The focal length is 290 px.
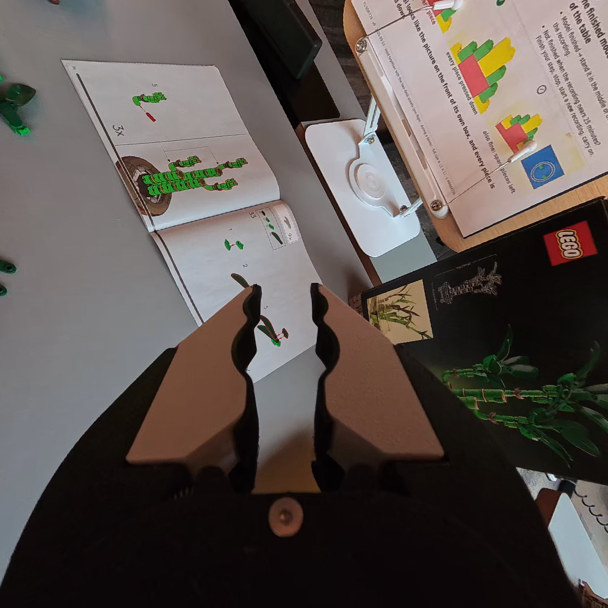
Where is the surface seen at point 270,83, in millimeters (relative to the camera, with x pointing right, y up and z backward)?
(-53, 324, -443)

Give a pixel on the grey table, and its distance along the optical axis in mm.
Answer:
(66, 342), 242 mm

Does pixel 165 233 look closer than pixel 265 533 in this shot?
No

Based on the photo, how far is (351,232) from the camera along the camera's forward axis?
463mm

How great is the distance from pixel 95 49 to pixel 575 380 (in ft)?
1.79

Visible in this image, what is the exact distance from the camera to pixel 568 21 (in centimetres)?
26.5

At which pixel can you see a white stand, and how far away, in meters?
(368, 186), 0.485 meters

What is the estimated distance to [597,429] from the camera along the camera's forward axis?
20.9 centimetres

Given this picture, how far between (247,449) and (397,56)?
0.44 m

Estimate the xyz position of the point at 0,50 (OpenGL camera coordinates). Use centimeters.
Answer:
(-28.9, 23.8, -27.0)

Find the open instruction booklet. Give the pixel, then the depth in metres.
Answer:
(184,160), 0.338 metres

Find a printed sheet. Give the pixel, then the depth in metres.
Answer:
(509, 88), 0.294 metres

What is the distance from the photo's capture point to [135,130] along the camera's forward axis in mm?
319

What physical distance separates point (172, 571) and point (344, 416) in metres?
0.04

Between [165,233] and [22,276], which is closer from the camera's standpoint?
[22,276]

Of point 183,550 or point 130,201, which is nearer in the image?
point 183,550

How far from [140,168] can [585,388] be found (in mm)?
436

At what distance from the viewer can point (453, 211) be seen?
1.103ft

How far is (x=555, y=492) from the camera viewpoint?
554mm

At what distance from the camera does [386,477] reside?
64 mm

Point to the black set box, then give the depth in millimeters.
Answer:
(531,342), 241 millimeters

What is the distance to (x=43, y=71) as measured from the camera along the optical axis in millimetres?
285
